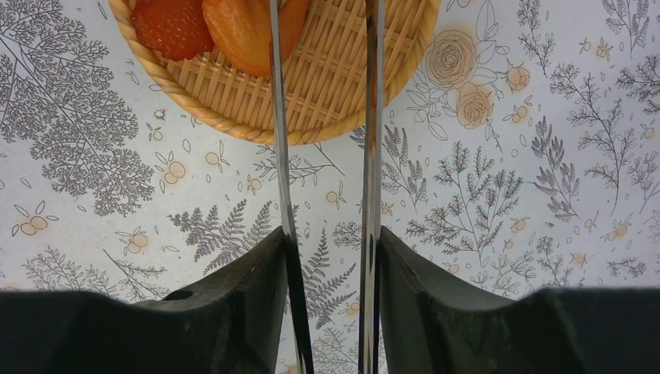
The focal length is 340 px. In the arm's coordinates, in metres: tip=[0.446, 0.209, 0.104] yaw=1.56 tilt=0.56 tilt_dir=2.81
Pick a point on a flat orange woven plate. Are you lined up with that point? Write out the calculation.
Flat orange woven plate: pixel (233, 128)
Where the gripper would land: (306, 170)
Offset right in the picture: about -0.044 m
Offset up in the picture: about 0.036 m
Picture right, in the arm's axes = (cos(yaw), sin(yaw)) = (cos(1.56), sin(1.56)) = (0.011, 1.000)
Picture up, in the arm's axes = (-sin(yaw), cos(yaw)) = (-1.000, 0.011)
Move = offset right * picture right + offset up * picture up = -0.044 * (0.011, 1.000) + 0.036 * (-1.000, 0.011) = (-0.036, -0.044) m
New position = tip + move = (0.446, 0.209) + (-0.036, -0.044) = (0.410, 0.165) m
Distance to move = sqrt((-0.036)^2 + (-0.044)^2) = 0.057 m
Lined up (within 0.02 m)? 0.057 >= 0.02, so no
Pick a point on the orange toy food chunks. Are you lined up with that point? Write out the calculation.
Orange toy food chunks: pixel (249, 23)
Where the gripper would land: (306, 170)
Offset right in the picture: about -0.031 m
Offset up in the picture: about 0.090 m
Picture right, in the arm's axes = (cos(yaw), sin(yaw)) = (cos(1.56), sin(1.56)) = (0.011, 1.000)
Picture up, in the arm's axes = (-sin(yaw), cos(yaw)) = (-1.000, 0.011)
Move = offset right * picture right + offset up * picture up = -0.031 * (0.011, 1.000) + 0.090 * (-1.000, 0.011) = (-0.090, -0.030) m
New position = tip + move = (0.446, 0.209) + (-0.090, -0.030) = (0.356, 0.179) m
Distance to move = sqrt((-0.090)^2 + (-0.030)^2) = 0.095 m
Lined up (within 0.02 m)? 0.095 >= 0.02, so no
